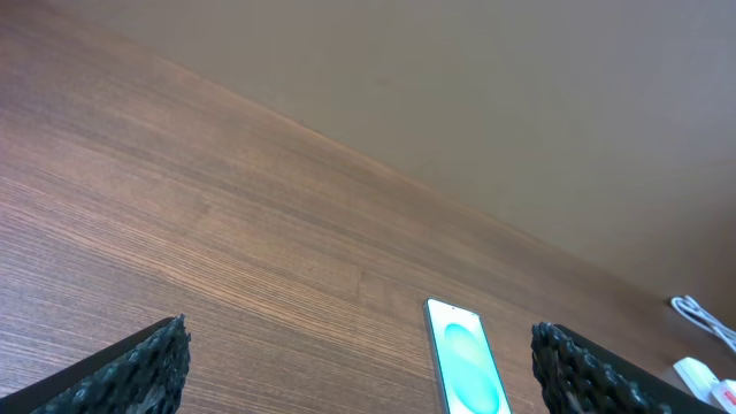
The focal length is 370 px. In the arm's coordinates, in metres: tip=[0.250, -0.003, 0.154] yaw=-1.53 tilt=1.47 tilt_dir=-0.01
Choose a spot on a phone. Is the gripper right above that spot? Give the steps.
Phone: pixel (468, 378)
Where the gripper would land: below the picture
Offset right in the picture ≈ 0.185 m
Offset up in the picture ≈ 0.136 m
Picture right, in the arm's axes = (cos(yaw), sin(yaw)) = (cos(-1.53), sin(-1.53)) = (0.041, -0.999)
Picture up, in the arm's axes = (-sin(yaw), cos(yaw)) = (0.999, 0.041)
Move = offset right × picture right + offset up × picture up = 0.185 × (0.041, -0.999) + 0.136 × (0.999, 0.041) = (0.143, -0.179) m
Goal = tip + move = (0.250, -0.003) + (0.143, -0.179) = (0.393, -0.182) m
Length of the move = √(0.143² + (-0.179)²) = 0.229 m
Lined up (within 0.02 m)? 0.229 ≥ 0.02, so no
